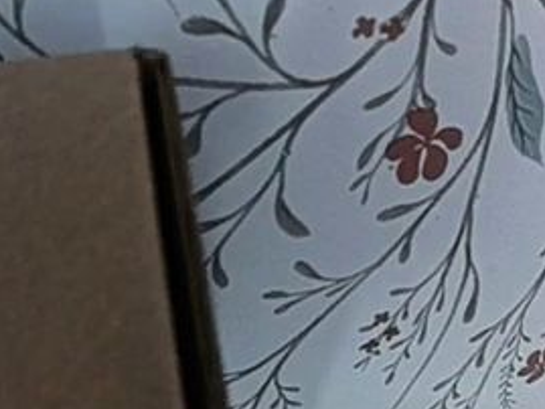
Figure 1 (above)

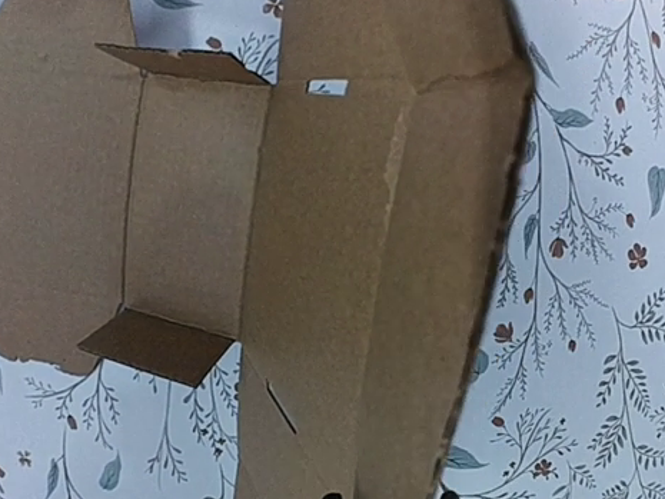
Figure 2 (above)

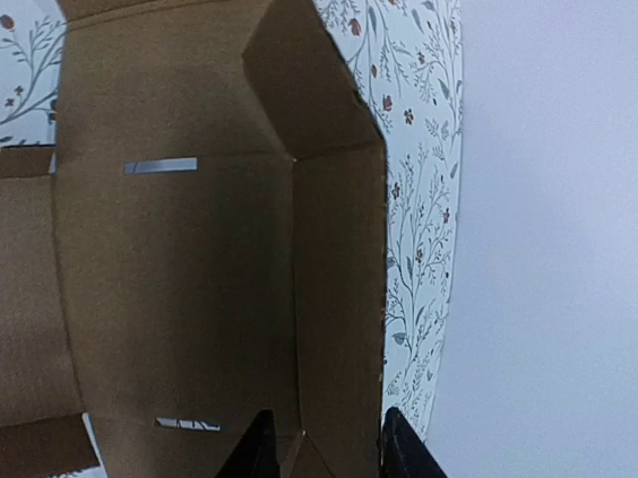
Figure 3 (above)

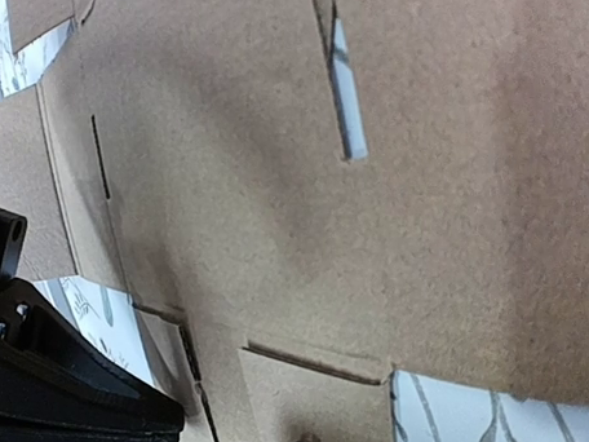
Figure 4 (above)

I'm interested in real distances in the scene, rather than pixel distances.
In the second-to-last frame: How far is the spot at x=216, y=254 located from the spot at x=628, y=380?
Around 483 millimeters, point to point.
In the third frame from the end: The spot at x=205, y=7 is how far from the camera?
About 218 millimeters.
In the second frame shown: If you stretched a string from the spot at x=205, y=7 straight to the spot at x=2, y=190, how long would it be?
Straight line: 136 millimeters.
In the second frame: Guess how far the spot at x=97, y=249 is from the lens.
214 millimeters or so.
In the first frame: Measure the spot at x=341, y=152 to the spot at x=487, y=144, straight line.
My estimate is 30 millimeters.
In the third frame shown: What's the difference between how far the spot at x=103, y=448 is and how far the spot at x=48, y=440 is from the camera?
Around 28 millimeters deeper.
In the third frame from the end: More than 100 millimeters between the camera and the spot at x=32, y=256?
yes
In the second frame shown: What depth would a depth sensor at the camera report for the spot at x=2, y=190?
The camera is 206 millimeters from the spot at x=2, y=190.
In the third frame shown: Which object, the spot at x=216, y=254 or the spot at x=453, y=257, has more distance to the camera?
The spot at x=453, y=257 is further.
